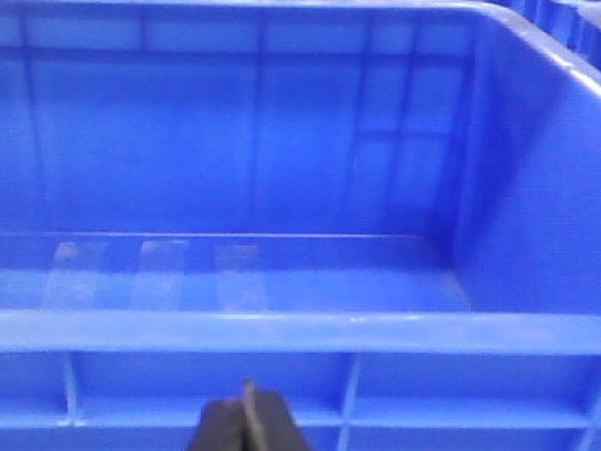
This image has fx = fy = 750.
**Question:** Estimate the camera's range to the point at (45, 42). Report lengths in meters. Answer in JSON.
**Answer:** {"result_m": 0.431}

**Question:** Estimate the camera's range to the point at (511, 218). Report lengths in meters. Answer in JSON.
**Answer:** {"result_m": 0.418}

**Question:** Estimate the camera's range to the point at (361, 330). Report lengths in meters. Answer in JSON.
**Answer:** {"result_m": 0.179}

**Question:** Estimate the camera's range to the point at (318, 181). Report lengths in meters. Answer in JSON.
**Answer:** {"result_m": 0.502}

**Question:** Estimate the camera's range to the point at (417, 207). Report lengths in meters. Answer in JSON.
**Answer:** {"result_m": 0.521}

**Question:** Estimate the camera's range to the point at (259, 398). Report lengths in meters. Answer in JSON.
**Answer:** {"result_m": 0.111}

